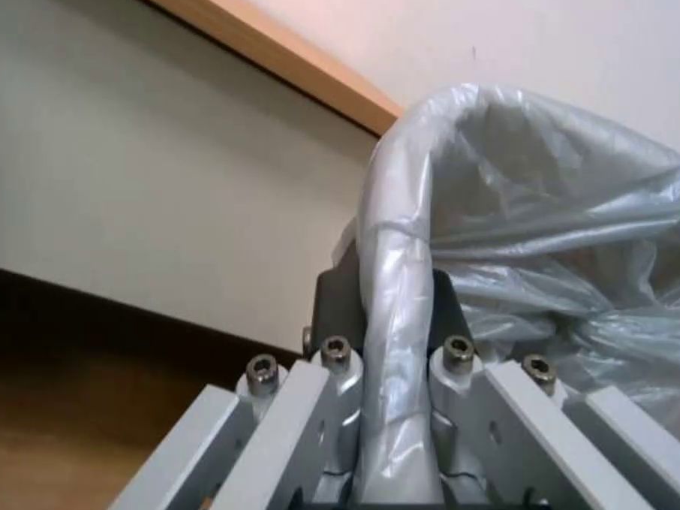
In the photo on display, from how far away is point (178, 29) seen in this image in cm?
18.7

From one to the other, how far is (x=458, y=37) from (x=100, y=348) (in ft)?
2.015

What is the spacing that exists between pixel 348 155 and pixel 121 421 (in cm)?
37.6

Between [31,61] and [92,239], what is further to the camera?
[92,239]

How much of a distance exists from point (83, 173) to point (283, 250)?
120 mm

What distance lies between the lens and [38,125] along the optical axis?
190mm

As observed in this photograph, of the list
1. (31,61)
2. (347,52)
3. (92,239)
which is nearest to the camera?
(31,61)

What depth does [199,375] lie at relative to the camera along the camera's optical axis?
1.713 ft

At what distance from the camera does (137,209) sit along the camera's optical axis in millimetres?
218

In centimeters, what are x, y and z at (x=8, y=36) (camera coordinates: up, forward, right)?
(7.9, 17.5, -16.0)

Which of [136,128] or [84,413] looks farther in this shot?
[84,413]

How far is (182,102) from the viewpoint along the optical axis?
7.95 inches

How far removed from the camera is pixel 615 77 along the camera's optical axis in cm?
65.8

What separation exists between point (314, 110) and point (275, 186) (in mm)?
44

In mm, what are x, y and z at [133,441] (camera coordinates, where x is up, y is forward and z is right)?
(-160, 417, -238)

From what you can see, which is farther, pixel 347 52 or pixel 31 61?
pixel 347 52

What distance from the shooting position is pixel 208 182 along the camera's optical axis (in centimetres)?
22.2

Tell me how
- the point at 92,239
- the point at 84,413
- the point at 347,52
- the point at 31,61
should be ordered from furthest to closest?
1. the point at 347,52
2. the point at 84,413
3. the point at 92,239
4. the point at 31,61

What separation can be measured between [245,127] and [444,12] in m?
0.451

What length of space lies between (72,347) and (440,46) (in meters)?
0.604

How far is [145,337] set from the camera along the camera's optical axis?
0.523m

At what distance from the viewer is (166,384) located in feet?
1.593

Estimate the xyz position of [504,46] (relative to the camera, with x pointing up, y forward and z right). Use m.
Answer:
(0.255, 0.587, 0.268)
